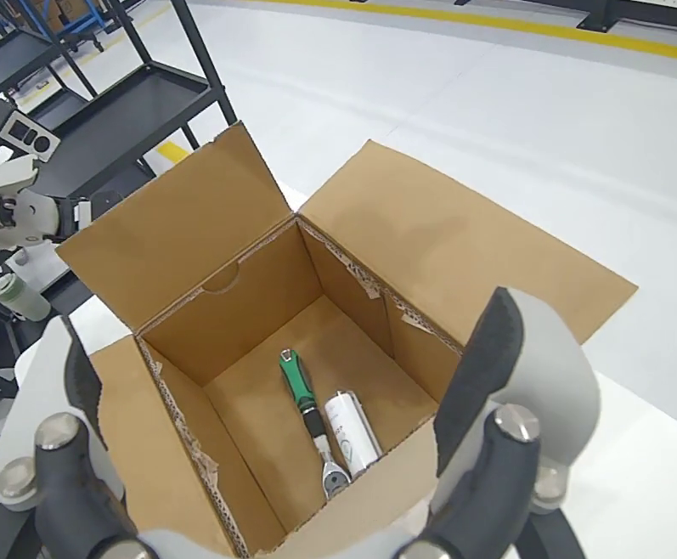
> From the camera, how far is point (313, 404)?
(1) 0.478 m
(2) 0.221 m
(1)
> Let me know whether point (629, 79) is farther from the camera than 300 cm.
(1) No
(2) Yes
(1)
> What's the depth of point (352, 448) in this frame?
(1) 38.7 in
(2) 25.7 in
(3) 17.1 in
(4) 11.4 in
(3)
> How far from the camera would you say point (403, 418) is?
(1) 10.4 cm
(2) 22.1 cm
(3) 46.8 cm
(3)
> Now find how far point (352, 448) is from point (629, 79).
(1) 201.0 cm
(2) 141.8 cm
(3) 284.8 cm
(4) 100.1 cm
(1)
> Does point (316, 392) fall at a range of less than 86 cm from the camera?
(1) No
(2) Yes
(2)
